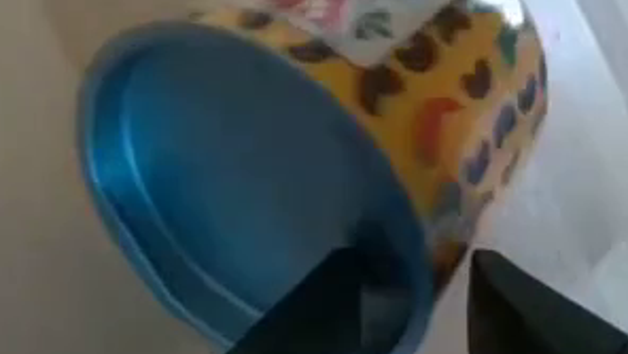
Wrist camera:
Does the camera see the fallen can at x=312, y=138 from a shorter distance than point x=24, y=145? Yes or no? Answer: yes
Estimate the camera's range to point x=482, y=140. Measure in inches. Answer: 4.0 inches
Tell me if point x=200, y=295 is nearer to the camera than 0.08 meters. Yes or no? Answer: no
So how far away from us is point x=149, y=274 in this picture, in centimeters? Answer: 12.7 centimeters
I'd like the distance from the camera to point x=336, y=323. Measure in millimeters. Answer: 77 millimeters
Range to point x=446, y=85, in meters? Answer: 0.098 meters
